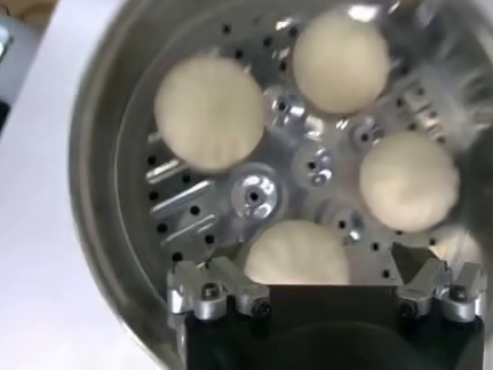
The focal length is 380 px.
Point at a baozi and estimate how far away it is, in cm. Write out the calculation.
Position in the image: (296, 256)
Edge pixels: (247, 252), (344, 252)
Apparent span = 344 − 247 = 97 px
Physical span ≈ 6.7 cm
Distance = focal length × physical span ÷ apparent span = 380 × 6.7 ÷ 97 = 26.2 cm
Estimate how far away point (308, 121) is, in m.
0.29
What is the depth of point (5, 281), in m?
0.36
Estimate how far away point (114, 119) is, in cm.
23.3
